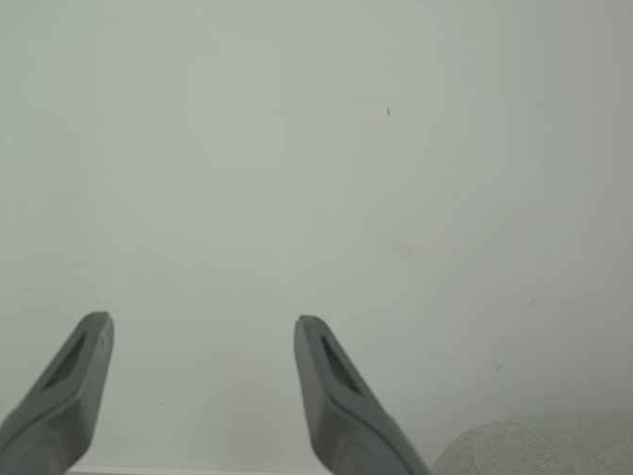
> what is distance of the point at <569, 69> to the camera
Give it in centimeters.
57.9 centimeters
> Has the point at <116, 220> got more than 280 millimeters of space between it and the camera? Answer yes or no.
Yes
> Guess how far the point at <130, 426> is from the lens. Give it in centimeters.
67.0 centimeters
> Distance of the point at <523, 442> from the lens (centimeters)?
39.4 centimeters
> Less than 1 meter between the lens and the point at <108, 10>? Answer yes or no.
Yes
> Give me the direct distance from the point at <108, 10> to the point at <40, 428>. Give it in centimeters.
59.1 centimeters
